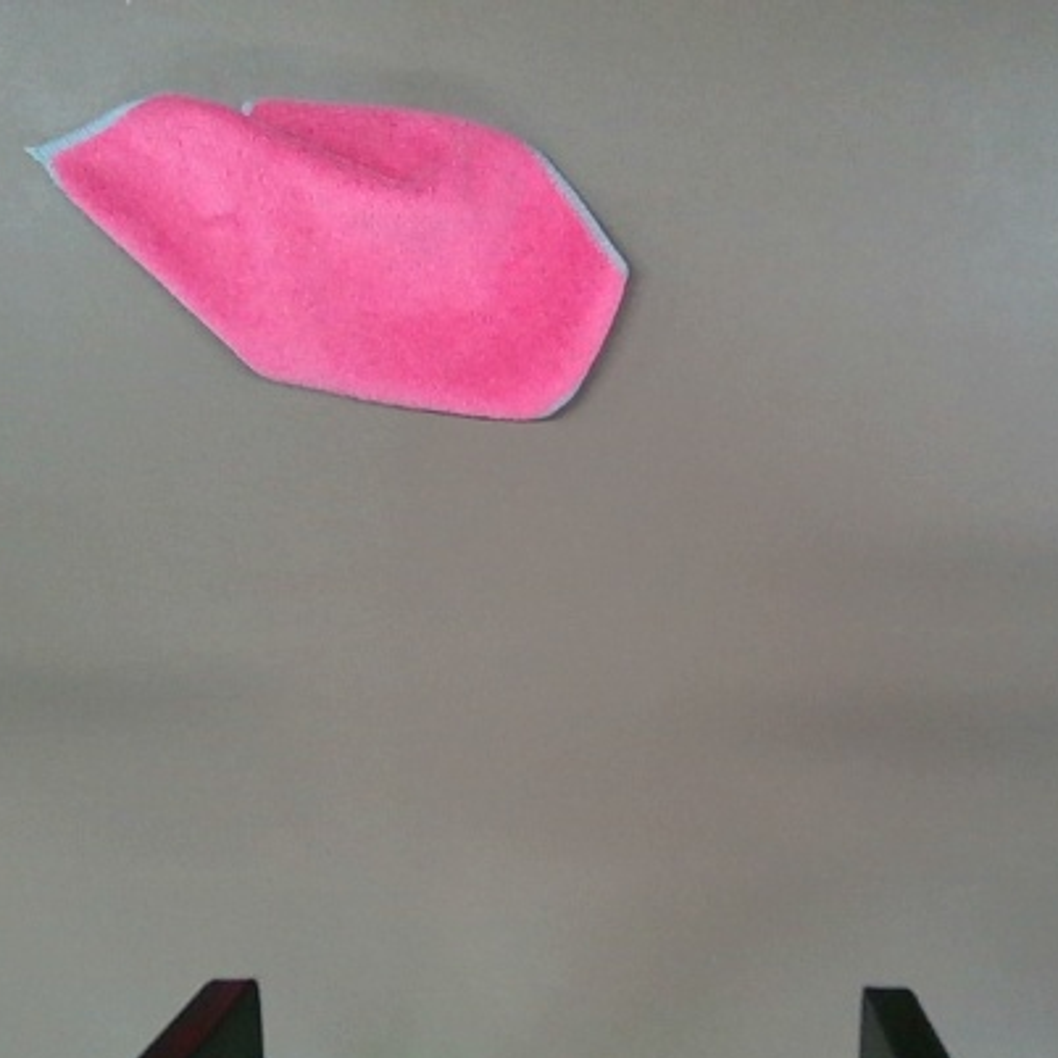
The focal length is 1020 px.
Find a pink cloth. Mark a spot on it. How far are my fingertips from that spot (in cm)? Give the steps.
Where the fingertips would meet: at (571, 1006), depth ≈ 16.4 cm
Pink cloth: at (377, 251), depth ≈ 52.1 cm
Ahead = object depth − fingertip depth = 52.1 − 16.4 = 35.7 cm
Right of the fingertips ≈ -12.3 cm
Down from the fingertips ≈ -25.7 cm
Total distance = √(ahead² + right² + down²) = √(35.7² + (-12.3)² + (-25.7)²) = 45.7 cm
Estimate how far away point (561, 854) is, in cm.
64.2
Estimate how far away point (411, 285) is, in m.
0.528
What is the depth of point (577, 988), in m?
0.674
